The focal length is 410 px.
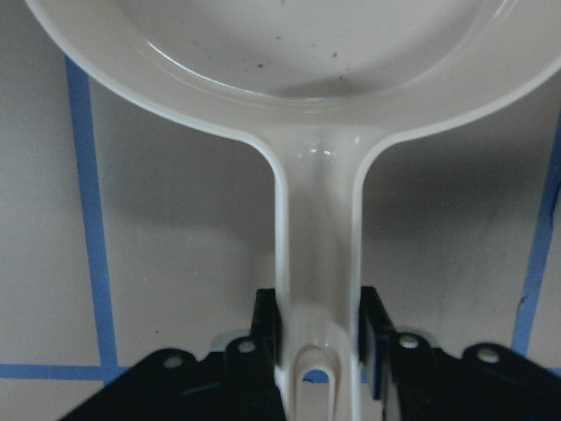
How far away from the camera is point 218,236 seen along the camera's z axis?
215 millimetres

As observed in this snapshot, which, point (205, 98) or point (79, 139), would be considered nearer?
point (205, 98)

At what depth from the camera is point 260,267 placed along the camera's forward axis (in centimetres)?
22.1

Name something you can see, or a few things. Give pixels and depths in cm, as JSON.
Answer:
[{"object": "dustpan handle", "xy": [317, 264], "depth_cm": 15.5}]

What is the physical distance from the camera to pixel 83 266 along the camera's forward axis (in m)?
0.218

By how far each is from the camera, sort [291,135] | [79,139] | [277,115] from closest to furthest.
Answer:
[291,135], [277,115], [79,139]

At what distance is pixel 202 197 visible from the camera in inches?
8.25

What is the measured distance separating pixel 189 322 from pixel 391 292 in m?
0.113

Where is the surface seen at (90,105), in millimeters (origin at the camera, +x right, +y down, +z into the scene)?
(-94, -50, 196)

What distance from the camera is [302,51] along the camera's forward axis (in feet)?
0.614

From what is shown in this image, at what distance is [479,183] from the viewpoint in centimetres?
21.1

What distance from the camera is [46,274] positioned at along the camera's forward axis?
21.9 cm

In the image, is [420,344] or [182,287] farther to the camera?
[182,287]

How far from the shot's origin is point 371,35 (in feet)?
0.610

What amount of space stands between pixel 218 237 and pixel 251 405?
141 mm

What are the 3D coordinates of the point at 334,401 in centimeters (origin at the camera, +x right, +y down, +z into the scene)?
(1.8, 7.5, 16.0)

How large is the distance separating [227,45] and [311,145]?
0.225 feet

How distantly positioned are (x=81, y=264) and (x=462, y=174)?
20.5 centimetres
